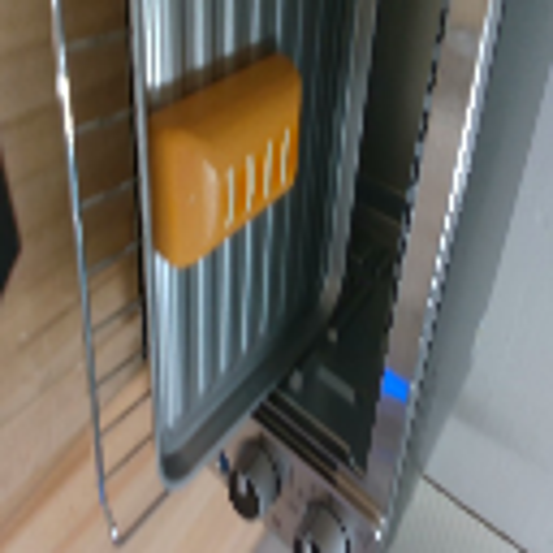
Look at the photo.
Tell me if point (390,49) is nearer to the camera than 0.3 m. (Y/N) N
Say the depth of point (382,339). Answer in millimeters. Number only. 437
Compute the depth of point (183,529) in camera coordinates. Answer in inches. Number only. 22.8
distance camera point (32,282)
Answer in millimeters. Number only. 339
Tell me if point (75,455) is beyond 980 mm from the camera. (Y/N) N
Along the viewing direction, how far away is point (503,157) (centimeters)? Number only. 35.0
